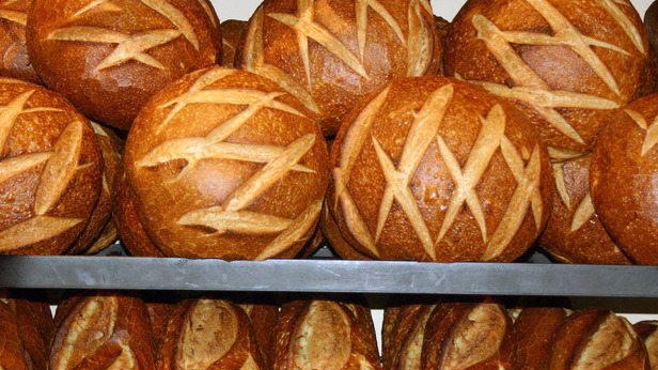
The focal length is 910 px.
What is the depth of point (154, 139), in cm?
98.0
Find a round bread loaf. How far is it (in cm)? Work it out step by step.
Location: (437, 175)
Edges: (334, 173), (552, 180)
Size in the image = sqrt((552 - 334)**2 + (180 - 173)**2) = 218 px
Real size ~ 24.0 cm
Distance from the camera = focal length * real size / size in the image = 910 * 24.0 / 218 = 100.2 cm
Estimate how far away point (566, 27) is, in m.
1.072
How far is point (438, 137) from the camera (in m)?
0.991
